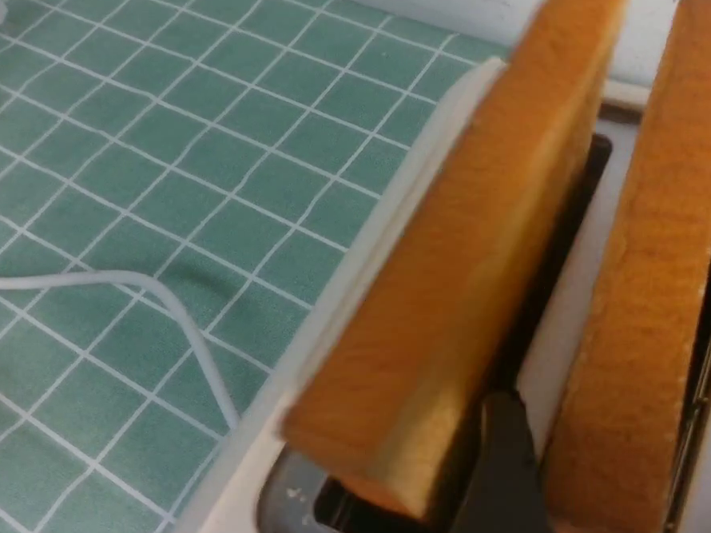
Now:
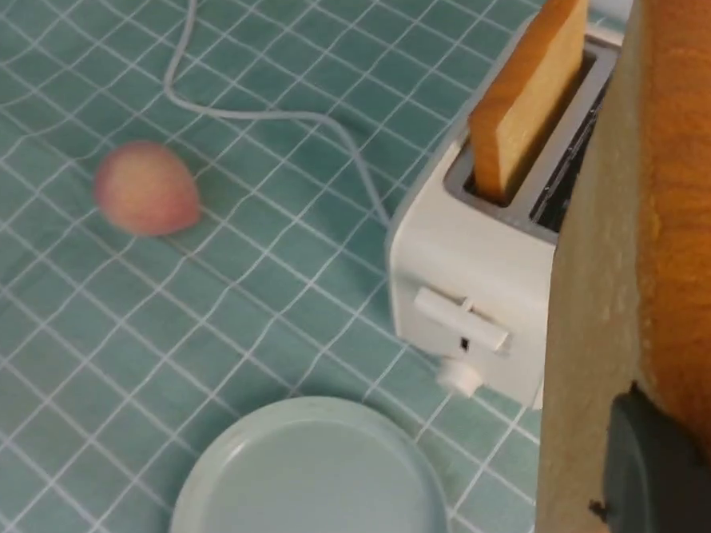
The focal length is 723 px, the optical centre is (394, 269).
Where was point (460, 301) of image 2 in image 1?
out of view
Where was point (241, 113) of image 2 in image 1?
[25, 279]
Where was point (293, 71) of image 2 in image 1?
[117, 202]
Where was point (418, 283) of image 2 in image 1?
out of view
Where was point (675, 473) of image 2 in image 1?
on the gripper
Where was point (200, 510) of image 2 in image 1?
out of view
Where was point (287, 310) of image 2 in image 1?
out of view
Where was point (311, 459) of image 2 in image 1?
out of view
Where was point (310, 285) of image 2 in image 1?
out of view
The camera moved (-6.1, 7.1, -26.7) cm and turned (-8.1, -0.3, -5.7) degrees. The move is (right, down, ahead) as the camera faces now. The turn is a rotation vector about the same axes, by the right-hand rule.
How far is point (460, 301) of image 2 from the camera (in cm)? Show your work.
Match in image 1: out of view, so can't triangulate
Depth ≈ 40.9 cm
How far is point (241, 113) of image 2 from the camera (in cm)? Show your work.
Match in image 1: (25, 279)
Lens distortion: small
Corrected for the turn = (25, 279) rotated by (8.1, 0.3, 5.7) degrees = (31, 140)
Shift in x = 31 - 241 = -210 px
Pixels from centre = 31 - 394 = -363 px
Depth = (focal length · move right - pixels from centre · move ahead) / shift = (723 · (-6.1) - (-363) · (-26.7)) / (-210) = (-4410.3 - 9692.1) / (-210) = -14102.4 / (-210) = 67.2 cm
